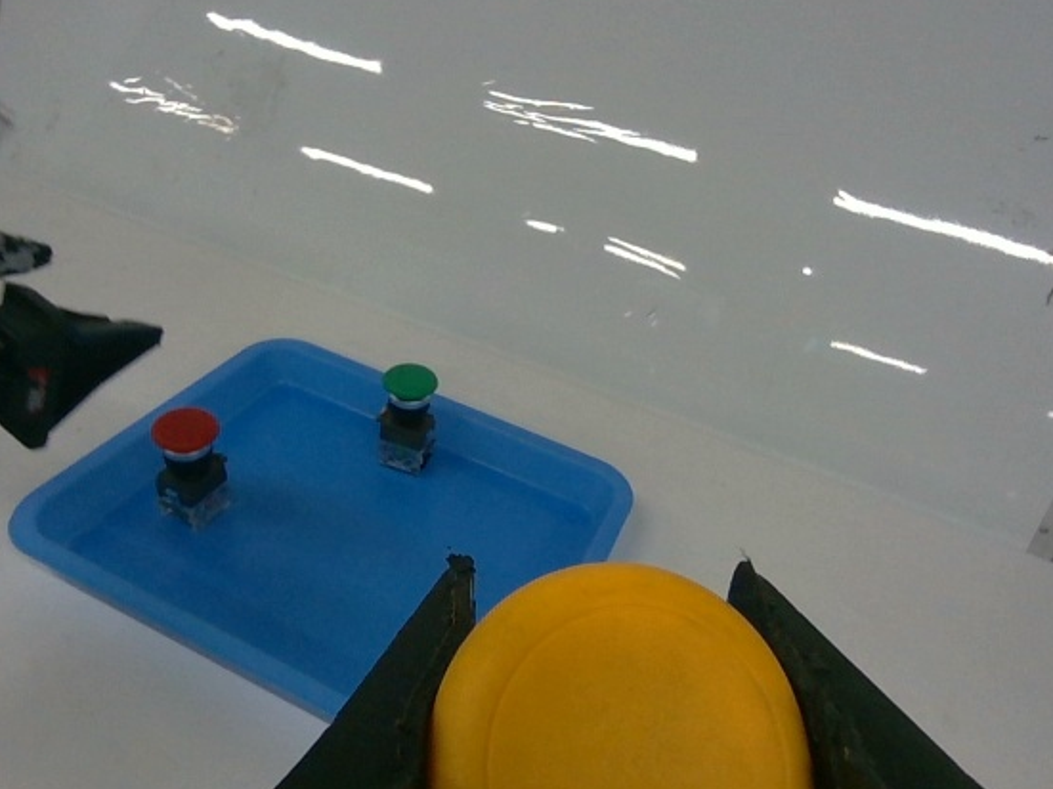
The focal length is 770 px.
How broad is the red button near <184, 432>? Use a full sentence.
The width of the red button near <184, 432> is 3.8 centimetres.

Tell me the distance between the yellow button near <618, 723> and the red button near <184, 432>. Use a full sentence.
A straight line from the yellow button near <618, 723> to the red button near <184, 432> would be 44.2 centimetres long.

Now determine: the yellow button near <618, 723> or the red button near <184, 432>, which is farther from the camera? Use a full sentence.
Of the pair the yellow button near <618, 723> and the red button near <184, 432>, the one farther out is the red button.

